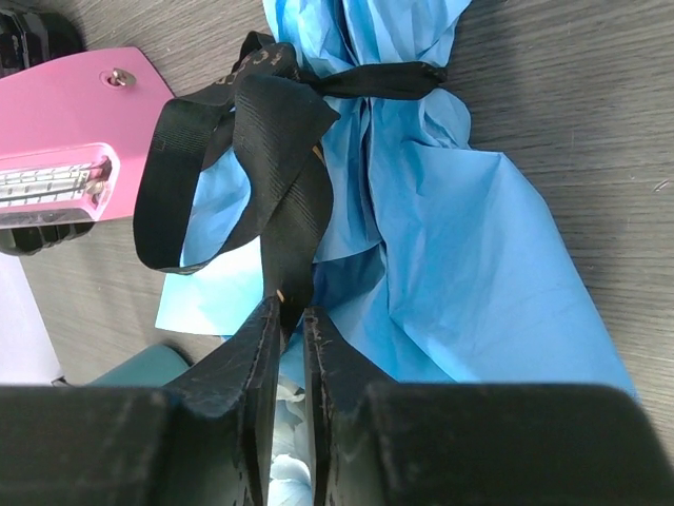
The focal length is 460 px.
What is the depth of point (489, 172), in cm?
16.0
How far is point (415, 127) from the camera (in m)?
0.168
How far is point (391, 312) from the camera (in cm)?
17.0
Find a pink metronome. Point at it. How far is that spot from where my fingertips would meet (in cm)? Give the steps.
Where the fingertips would meet: at (290, 306), depth: about 14.9 cm
Pink metronome: at (19, 153), depth: about 26.7 cm
Ahead = object depth - fingertip depth = 26.7 - 14.9 = 11.8 cm
Right of the fingertips: about -16.3 cm
Down from the fingertips: about -7.7 cm
Straight-line distance = sqrt(ahead^2 + right^2 + down^2) = sqrt(11.8^2 + (-16.3)^2 + (-7.7)^2) = 21.5 cm
